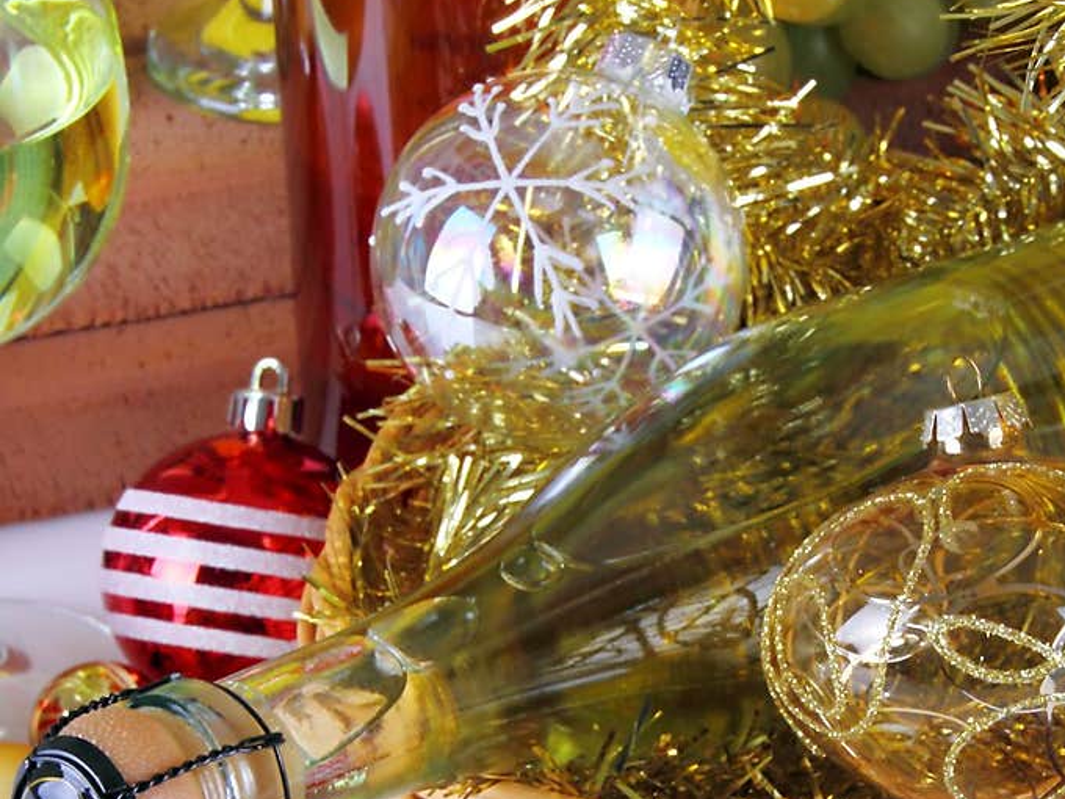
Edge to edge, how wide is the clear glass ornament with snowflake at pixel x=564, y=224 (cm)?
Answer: About 6.6 centimeters.
